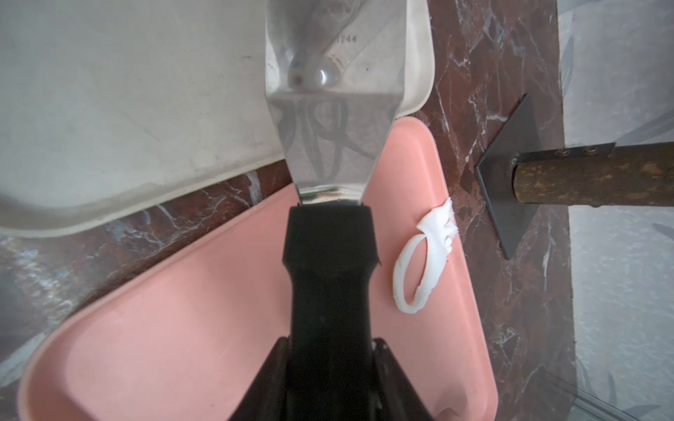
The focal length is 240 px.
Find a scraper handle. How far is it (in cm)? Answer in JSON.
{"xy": [342, 379], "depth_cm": 6.8}
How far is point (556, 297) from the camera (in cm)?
42.1
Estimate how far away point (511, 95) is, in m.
0.280
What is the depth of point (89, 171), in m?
0.100
